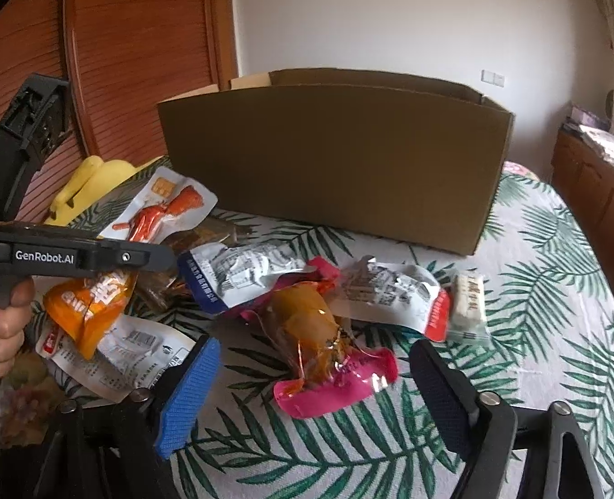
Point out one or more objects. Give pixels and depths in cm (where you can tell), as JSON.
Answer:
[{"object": "box", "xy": [336, 158], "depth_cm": 19.5}, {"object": "brown snack", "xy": [322, 348], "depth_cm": 12.2}, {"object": "yellow plush", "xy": [82, 185], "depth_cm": 55.6}, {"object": "small white bar", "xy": [470, 307], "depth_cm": 14.9}, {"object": "palm-leaf tablecloth", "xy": [549, 325], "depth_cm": 14.1}, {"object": "packet", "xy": [141, 235]}]

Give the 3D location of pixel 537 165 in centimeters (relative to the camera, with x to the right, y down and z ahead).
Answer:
(170.4, -65.5, 148.7)

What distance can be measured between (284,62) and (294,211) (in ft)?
6.882

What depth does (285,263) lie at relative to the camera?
18.8 centimetres

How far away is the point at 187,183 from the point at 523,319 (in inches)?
11.08

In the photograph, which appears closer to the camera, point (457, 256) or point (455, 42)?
point (457, 256)

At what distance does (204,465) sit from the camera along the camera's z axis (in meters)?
0.099

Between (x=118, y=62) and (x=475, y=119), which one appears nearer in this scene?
(x=475, y=119)

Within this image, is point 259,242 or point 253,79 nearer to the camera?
point 259,242

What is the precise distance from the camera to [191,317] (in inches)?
6.84

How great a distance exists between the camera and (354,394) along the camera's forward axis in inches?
4.60

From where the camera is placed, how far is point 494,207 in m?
0.262

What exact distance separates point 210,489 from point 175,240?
0.579 ft

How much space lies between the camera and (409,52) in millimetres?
1446

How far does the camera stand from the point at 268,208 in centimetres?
25.4

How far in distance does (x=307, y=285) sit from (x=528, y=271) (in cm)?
19.2

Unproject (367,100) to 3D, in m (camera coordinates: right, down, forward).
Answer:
(0.038, -0.096, 0.158)

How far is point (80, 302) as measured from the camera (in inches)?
5.37
